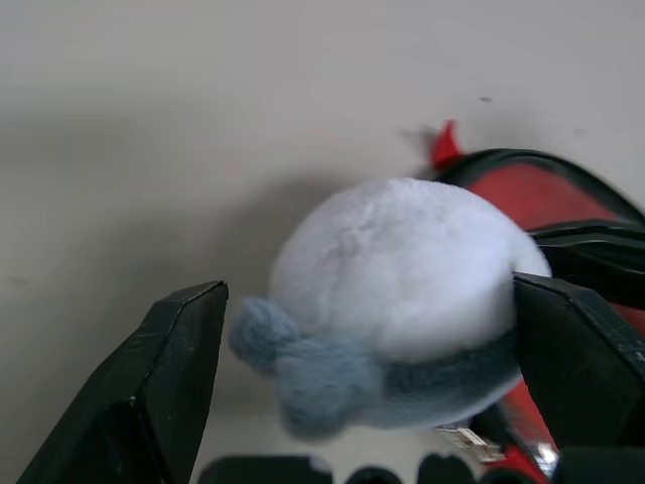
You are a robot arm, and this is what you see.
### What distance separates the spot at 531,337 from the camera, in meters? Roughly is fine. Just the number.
0.09

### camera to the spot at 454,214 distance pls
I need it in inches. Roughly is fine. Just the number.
4

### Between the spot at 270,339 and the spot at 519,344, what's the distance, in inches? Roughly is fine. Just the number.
2

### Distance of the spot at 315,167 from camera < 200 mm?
Yes.

